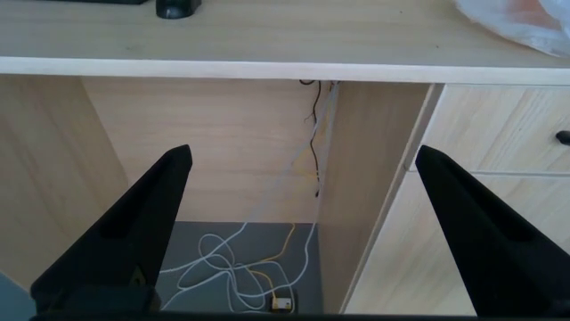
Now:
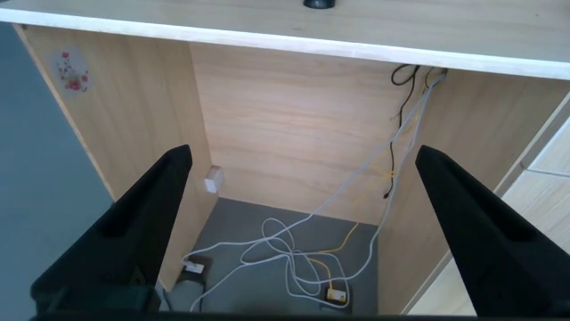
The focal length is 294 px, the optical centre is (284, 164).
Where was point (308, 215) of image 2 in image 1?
[243, 224]
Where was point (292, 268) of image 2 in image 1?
[234, 285]
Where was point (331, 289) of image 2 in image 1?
[275, 298]
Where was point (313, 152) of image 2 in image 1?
[236, 162]
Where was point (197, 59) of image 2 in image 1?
[84, 78]
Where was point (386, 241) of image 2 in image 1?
[322, 240]
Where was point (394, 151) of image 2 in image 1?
[315, 149]
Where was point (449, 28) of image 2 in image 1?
[304, 34]
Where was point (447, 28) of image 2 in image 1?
[303, 34]
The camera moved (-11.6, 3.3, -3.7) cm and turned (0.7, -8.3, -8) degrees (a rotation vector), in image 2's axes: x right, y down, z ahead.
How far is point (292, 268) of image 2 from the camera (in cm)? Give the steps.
In image 1: (234, 285)
Lens distortion: small
Without the rotation = (234, 285) rotated by (-0.7, 8.3, 8) degrees = (260, 282)
Parallax in x = 260 - 292 = -32 px
Pixels from centre = 260 - 284 = -24 px
Depth = (focal length * move right - pixels from centre * move ahead) / parallax = (294 * (-11.6) - (-24) * (-3.7)) / (-32) = (-3410.4 - 88.8) / (-32) = -3499.2 / (-32) = 109.3 cm
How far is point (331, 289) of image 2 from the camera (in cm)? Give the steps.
In image 1: (275, 298)
Lens distortion: small
Without the rotation = (275, 298) rotated by (-0.7, 8.3, 8) degrees = (299, 303)
Parallax in x = 299 - 331 = -32 px
Pixels from centre = 299 - 284 = 15 px
Depth = (focal length * move right - pixels from centre * move ahead) / parallax = (294 * (-11.6) - 15 * (-3.7)) / (-32) = (-3410.4 - (-55.5)) / (-32) = -3354.9 / (-32) = 104.8 cm
